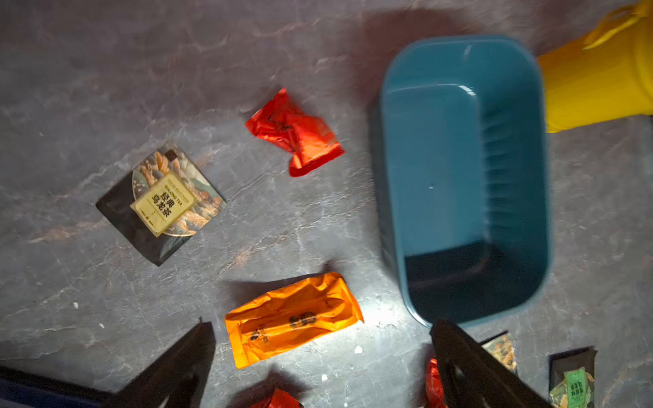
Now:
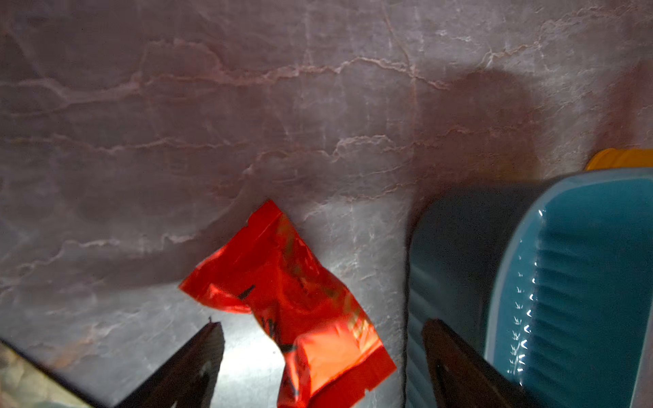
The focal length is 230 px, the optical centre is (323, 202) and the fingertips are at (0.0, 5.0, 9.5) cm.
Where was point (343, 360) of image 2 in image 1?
[320, 150]
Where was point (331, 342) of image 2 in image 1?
[314, 142]
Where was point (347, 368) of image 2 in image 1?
[322, 154]
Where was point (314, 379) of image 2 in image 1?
[306, 155]
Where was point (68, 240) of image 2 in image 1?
[201, 108]
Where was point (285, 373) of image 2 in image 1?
[293, 158]
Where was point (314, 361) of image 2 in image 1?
[306, 148]
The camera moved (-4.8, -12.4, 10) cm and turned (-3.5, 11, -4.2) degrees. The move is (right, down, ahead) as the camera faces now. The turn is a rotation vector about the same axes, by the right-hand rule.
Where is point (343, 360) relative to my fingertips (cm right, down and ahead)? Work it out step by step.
In image 1: (320, 150)
Lens distortion: small
With the camera's turn undone = (320, 150) rotated by (3.5, -11, 4.2) degrees = (279, 132)
Parallax in y = 132 - 360 = -228 px
Pixels from centre = 132 - 202 = -70 px
Depth = (focal length · move down - pixels from centre · move ahead) / parallax = (230 · (-12.4) - (-70) · 10) / (-228) = (-2852 - (-700)) / (-228) = -2152 / (-228) = 9.4 cm
Right of the camera ≈ 0.8 cm
Down from the camera ≈ 6.1 cm
From the fingertips = (right, down, depth) - fingertips = (0.8, 6.1, 9.4) - (0.0, 5.0, 9.5) = (0.8, 1.1, -0.1) cm
Is that point where the fingertips would close? yes
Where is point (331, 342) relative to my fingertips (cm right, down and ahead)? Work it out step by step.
In image 1: (314, 142)
Lens distortion: small
With the camera's turn undone = (314, 142) rotated by (3.5, -11, 4.2) degrees = (274, 123)
Parallax in y = 123 - 342 = -219 px
Pixels from centre = 123 - 202 = -79 px
Depth = (focal length · move down - pixels from centre · move ahead) / parallax = (230 · (-12.4) - (-79) · 10) / (-219) = (-2852 - (-790)) / (-219) = -2062 / (-219) = 9.4 cm
Right of the camera ≈ 0.3 cm
Down from the camera ≈ 5.4 cm
From the fingertips = (right, down, depth) - fingertips = (0.3, 5.4, 9.4) - (0.0, 5.0, 9.5) = (0.3, 0.4, -0.1) cm
Is that point where the fingertips would close? yes
